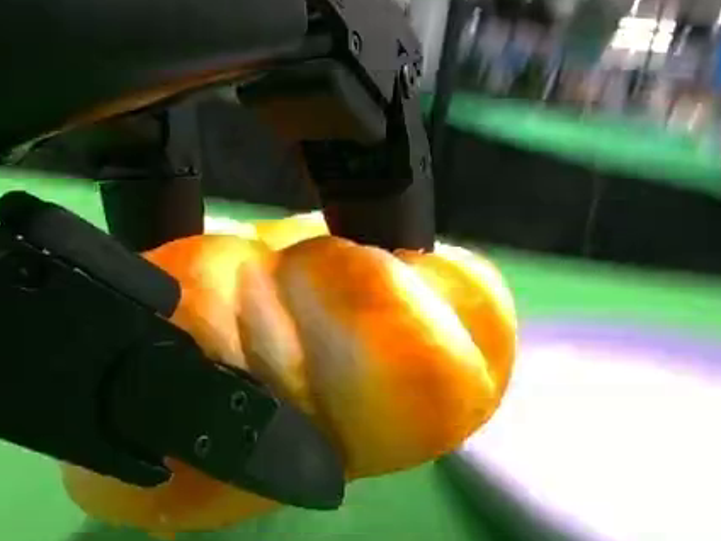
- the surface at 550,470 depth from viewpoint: 23.5cm
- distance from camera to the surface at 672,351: 31.6cm
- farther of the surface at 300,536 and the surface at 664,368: the surface at 664,368
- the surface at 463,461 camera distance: 21.9cm
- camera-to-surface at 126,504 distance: 12.8cm
